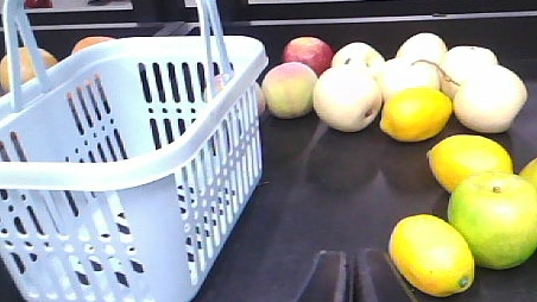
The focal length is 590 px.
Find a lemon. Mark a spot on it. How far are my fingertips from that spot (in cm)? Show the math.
Where the fingertips would meet: pixel (347, 294), depth ≈ 12.0 cm
Lemon: pixel (429, 255), depth ≈ 45.6 cm
Ahead = object depth − fingertip depth = 45.6 − 12.0 = 33.6 cm
Right of the fingertips ≈ 6.4 cm
Down from the fingertips ≈ 5.3 cm
Straight-line distance = √(ahead² + right² + down²) = √(33.6² + 6.4² + 5.3²) = 34.6 cm
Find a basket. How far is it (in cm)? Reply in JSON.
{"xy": [89, 238], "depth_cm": 43.7}
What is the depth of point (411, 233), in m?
0.476
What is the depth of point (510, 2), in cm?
99.5
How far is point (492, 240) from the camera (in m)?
0.466
